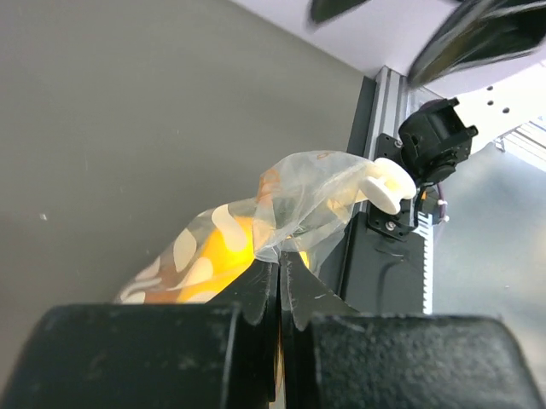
Estimate depth: pixel (89,63). Give it in cm. 43.8
Guess how far pixel (460,40) is from the lens. Give it in cm. 13.0
If I'm looking through this camera, how far away is pixel (333,99) in cm? 59.2
